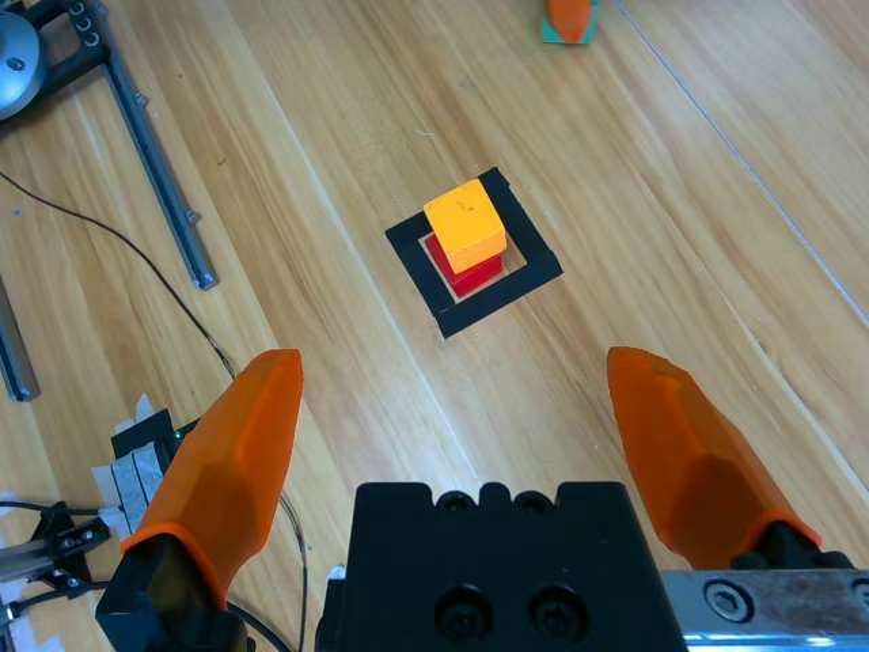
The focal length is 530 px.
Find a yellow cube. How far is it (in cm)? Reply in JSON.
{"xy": [466, 223], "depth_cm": 33.5}
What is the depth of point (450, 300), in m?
0.411
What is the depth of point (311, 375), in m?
0.419
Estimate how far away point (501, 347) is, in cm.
39.8
